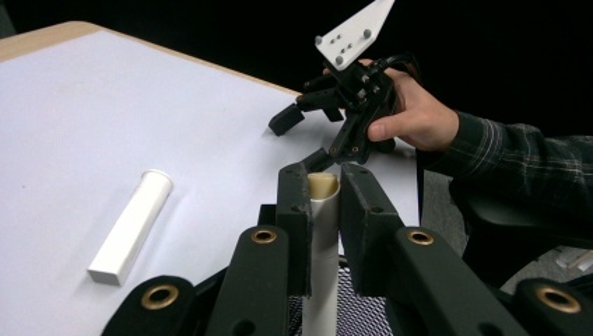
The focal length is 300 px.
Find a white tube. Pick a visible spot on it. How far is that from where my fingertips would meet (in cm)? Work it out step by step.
Where the fingertips would meet: at (322, 188), depth ≈ 11.4 cm
White tube: at (109, 268), depth ≈ 19.1 cm
Forward = object depth - fingertip depth = 19.1 - 11.4 = 7.7 cm
Right of the fingertips ≈ -12.8 cm
Down from the fingertips ≈ 5.6 cm
Total distance = √(forward² + right² + down²) = √(7.7² + (-12.8)² + 5.6²) = 16.0 cm
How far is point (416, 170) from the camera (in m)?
0.373
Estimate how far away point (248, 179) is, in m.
0.302
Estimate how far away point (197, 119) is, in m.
0.355
